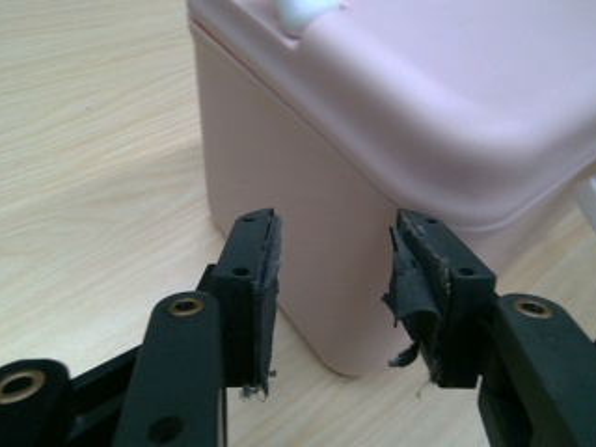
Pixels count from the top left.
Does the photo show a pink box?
yes
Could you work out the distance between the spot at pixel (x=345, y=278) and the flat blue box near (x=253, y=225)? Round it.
There isn't a flat blue box in this view.
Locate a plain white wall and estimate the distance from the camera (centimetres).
I can't spot any plain white wall.
